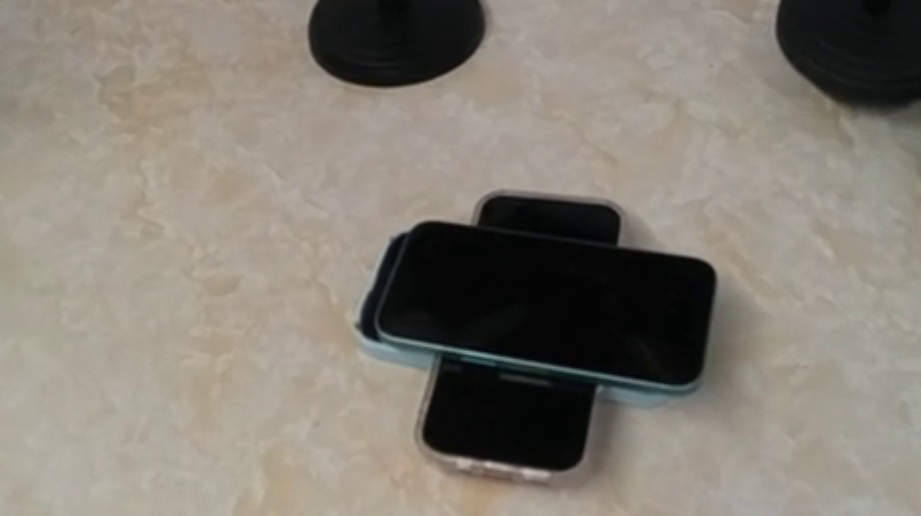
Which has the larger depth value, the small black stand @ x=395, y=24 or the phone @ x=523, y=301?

small black stand

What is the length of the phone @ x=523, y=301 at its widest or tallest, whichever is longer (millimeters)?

144

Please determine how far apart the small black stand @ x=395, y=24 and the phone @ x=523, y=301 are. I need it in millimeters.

240

